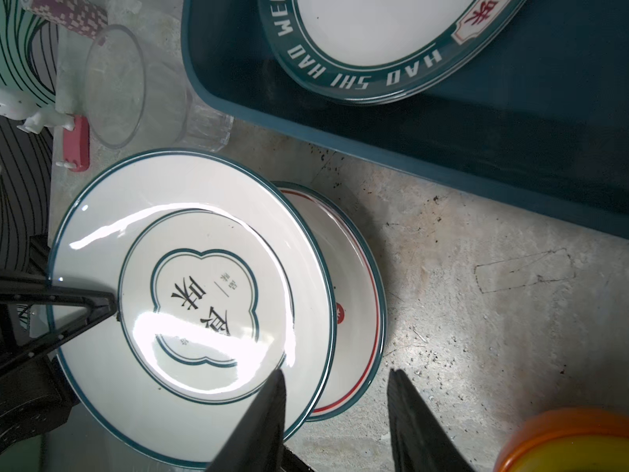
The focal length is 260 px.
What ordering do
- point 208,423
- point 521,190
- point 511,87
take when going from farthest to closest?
point 208,423 → point 511,87 → point 521,190

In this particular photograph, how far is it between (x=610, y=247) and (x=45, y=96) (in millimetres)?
743

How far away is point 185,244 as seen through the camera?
0.19 metres

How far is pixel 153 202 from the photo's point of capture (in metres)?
0.18

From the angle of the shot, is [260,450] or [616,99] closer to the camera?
[260,450]

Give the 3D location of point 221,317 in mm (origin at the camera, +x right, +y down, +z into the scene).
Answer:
(-64, 53, 191)

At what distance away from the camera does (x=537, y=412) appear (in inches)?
6.65

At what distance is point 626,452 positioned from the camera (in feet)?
0.34

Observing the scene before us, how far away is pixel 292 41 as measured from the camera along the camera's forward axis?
0.20 m

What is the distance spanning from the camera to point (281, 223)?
0.496ft

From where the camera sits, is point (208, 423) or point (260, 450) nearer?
point (260, 450)

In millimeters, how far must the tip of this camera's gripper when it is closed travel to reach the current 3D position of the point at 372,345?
131

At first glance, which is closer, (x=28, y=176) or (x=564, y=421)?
(x=564, y=421)

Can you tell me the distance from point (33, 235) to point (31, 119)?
0.874 ft

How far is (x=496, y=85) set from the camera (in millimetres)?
159

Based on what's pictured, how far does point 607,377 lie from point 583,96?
159 millimetres

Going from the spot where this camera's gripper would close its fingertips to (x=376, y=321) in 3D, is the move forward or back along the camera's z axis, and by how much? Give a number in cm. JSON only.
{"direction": "forward", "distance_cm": 11.0}

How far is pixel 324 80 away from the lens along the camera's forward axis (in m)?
0.18

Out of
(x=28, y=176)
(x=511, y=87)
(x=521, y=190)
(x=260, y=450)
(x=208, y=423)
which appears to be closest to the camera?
(x=260, y=450)

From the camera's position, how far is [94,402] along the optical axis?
20.7 centimetres

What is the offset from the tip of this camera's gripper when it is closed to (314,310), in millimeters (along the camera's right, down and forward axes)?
(-6, -9, 59)

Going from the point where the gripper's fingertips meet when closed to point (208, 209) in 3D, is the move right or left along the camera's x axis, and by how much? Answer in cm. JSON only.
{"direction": "left", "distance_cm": 7.4}

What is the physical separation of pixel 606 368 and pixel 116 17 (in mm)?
579

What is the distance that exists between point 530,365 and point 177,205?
256 mm

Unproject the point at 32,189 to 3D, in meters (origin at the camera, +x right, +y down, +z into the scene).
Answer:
(-0.493, -0.078, 0.509)

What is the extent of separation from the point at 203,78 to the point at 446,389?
279mm

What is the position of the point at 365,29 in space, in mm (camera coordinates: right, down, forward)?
(35, -131, 176)
